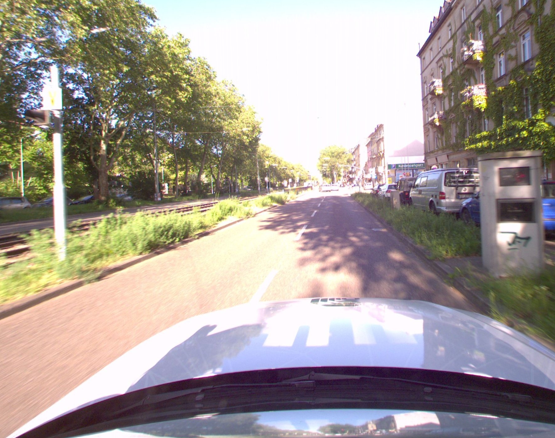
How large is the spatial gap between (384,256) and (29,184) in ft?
178

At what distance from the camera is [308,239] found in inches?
336

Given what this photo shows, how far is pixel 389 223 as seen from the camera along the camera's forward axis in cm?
1018

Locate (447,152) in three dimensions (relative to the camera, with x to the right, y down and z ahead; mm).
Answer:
(17441, -6635, 27811)

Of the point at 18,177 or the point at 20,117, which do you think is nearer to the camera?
the point at 20,117

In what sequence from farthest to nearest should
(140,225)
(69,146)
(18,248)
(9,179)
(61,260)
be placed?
(9,179)
(69,146)
(18,248)
(140,225)
(61,260)

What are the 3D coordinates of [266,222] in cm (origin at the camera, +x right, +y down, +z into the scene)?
(-34, 11, 1278)

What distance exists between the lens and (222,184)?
72.1m

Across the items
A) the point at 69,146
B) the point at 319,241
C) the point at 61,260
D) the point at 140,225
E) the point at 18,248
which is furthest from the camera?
the point at 69,146

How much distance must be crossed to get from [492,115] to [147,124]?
38406 millimetres

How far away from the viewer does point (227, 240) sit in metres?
8.85

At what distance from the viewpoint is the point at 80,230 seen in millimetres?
15111

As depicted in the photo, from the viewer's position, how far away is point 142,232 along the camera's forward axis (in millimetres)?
7478

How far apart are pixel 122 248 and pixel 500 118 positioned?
2339cm

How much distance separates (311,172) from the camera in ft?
218

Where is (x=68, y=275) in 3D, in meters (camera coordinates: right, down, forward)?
(-3.10, 0.81, 5.39)

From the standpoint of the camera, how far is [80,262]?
5.67 m

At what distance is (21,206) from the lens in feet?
85.4

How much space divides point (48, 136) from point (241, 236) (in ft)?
124

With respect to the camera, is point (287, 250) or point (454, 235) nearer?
point (454, 235)

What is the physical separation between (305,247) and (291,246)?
16.3 inches

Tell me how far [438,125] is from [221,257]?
95.7 ft

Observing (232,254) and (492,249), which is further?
(232,254)
